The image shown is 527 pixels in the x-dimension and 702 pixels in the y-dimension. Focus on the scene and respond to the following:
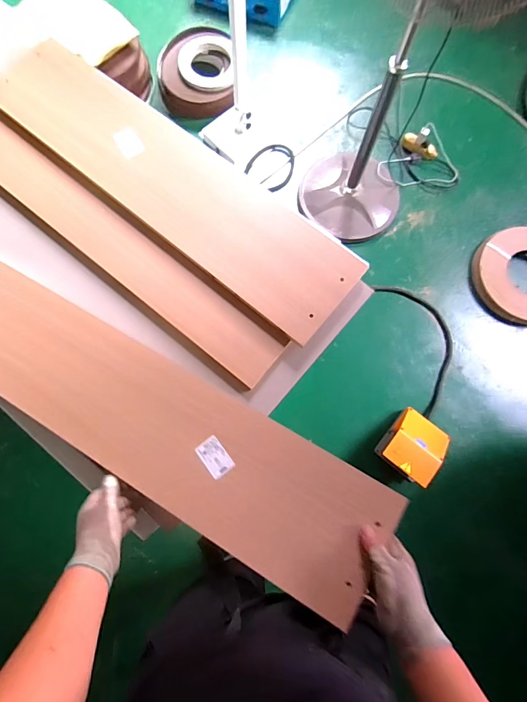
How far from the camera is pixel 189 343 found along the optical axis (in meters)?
0.67

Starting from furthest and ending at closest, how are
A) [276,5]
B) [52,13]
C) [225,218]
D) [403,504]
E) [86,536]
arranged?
[276,5] → [52,13] → [225,218] → [403,504] → [86,536]

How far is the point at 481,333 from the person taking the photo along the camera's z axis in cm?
147.8

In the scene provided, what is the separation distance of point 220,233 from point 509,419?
4.702 feet

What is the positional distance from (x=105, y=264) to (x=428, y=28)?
6.052ft

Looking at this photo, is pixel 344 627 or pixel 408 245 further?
pixel 408 245

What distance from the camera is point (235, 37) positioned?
1265 mm

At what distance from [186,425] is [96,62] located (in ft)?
5.31

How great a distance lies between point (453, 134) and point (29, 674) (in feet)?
6.84

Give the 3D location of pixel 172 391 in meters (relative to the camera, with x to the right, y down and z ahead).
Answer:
(-0.159, 0.072, 0.629)

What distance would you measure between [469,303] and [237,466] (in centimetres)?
129.5

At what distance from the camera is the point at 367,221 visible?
5.066ft

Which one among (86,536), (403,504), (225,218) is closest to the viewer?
(86,536)

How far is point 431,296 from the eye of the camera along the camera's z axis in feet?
4.90

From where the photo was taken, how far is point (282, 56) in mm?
1797

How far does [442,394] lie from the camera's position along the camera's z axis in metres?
1.42

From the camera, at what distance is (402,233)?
155.6cm

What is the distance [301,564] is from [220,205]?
0.66 meters

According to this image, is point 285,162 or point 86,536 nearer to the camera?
point 86,536

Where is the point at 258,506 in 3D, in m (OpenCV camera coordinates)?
(-0.009, 0.254, 0.588)

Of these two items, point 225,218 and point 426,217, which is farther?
point 426,217

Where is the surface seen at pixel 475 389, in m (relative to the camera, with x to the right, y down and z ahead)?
(0.824, 0.152, 1.457)

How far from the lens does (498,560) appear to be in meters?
1.46
